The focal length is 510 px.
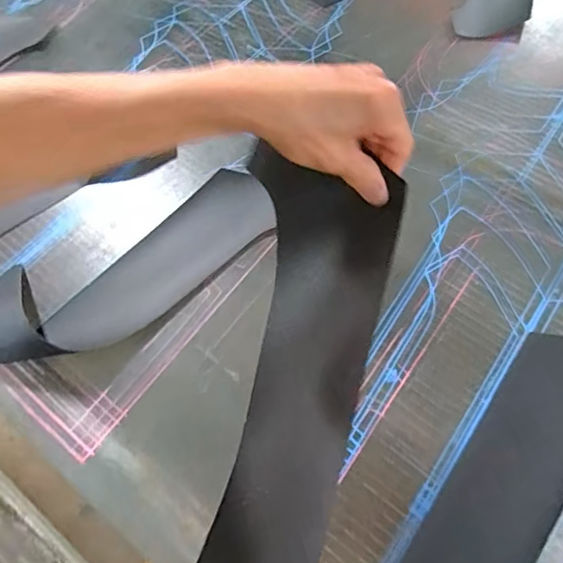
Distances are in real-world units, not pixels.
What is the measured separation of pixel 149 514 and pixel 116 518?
29mm

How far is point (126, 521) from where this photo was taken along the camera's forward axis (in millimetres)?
496

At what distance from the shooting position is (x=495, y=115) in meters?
0.636

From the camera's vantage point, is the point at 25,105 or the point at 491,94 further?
the point at 491,94

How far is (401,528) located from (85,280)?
1.355ft

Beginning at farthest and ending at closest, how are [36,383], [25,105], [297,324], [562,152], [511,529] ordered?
[562,152]
[36,383]
[511,529]
[297,324]
[25,105]

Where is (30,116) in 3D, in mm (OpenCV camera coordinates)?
(-138, -92, 282)

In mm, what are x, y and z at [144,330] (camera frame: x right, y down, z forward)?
(-142, 49, 557)

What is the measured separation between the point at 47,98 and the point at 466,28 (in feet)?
2.018

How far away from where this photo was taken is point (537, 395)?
1.688 feet

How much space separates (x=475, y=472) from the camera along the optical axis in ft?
1.670

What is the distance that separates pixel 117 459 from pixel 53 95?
1.179ft

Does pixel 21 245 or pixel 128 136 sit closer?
pixel 128 136

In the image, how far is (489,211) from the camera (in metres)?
0.588

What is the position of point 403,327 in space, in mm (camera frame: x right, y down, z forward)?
(130, 47, 542)

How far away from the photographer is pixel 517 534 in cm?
47.5

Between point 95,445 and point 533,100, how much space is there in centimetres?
65.7

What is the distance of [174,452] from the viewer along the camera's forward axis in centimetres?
52.1

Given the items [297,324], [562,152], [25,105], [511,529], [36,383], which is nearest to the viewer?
[25,105]

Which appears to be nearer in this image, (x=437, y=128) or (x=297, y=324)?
(x=297, y=324)

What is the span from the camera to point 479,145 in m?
0.622

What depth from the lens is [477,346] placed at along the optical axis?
1.736 feet

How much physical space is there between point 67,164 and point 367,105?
0.182 meters
